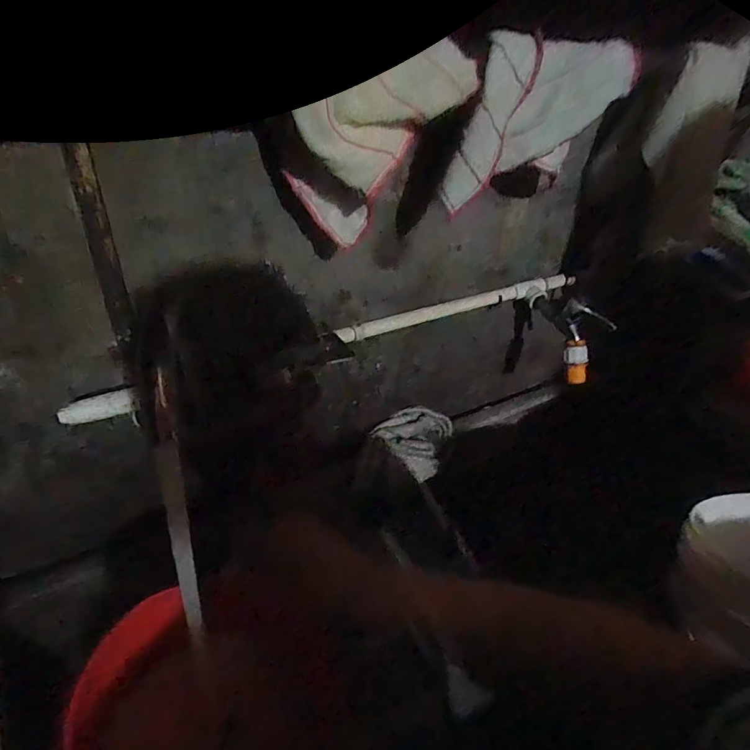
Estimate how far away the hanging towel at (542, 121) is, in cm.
50.8
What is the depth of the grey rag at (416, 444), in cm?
79.4
